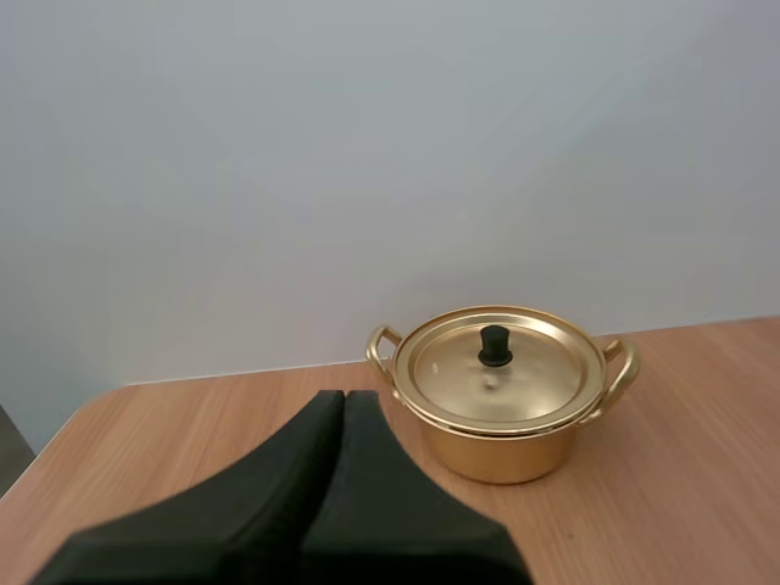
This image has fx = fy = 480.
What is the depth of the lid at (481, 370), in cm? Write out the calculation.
Physical span ≈ 15.0 cm
Edges: (394, 370), (603, 370)
Span in pixels = 603 − 394 = 209 px
Depth = focal length × physical span ÷ span in pixels = 480 × 15.0 ÷ 209 = 34.4 cm
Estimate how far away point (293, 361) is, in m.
0.529
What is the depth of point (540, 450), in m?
0.323
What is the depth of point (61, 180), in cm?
42.9
